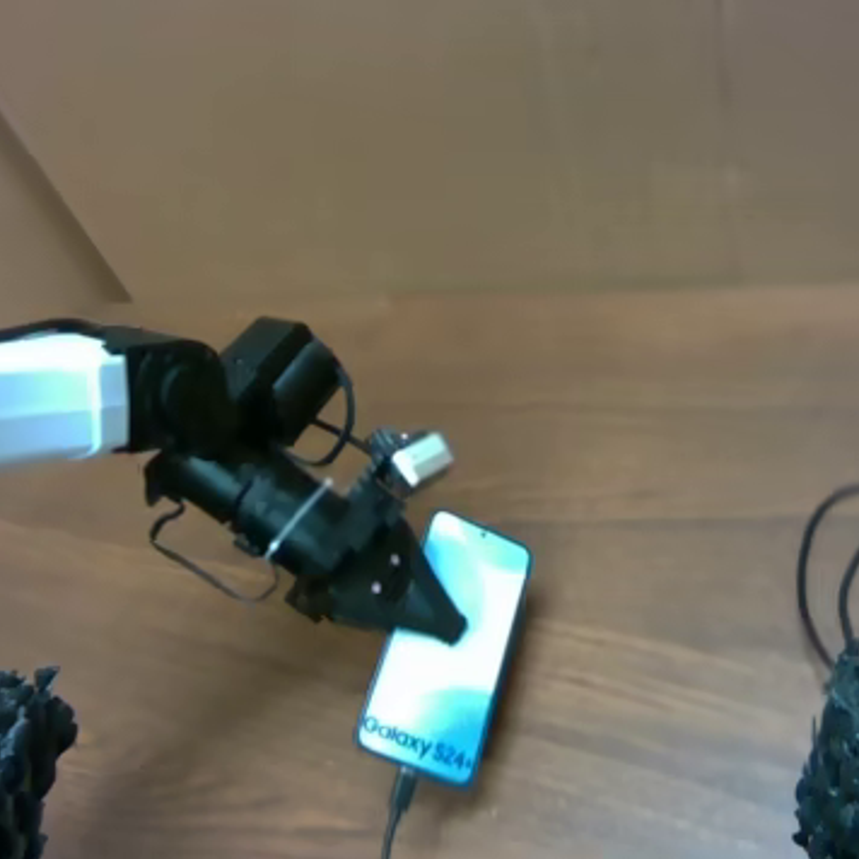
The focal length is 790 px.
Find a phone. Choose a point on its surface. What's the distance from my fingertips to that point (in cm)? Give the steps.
Where the fingertips would meet: at (440, 718), depth ≈ 9.5 cm
Phone: at (425, 722), depth ≈ 45.4 cm
Ahead = object depth - fingertip depth = 45.4 - 9.5 = 35.9 cm
Right of the fingertips ≈ -0.9 cm
Down from the fingertips ≈ 13.5 cm
Total distance = sqrt(ahead^2 + right^2 + down^2) = sqrt(35.9^2 + (-0.9)^2 + 13.5^2) = 38.4 cm
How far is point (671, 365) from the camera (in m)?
0.69
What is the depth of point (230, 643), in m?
0.64
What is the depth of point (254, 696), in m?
0.59
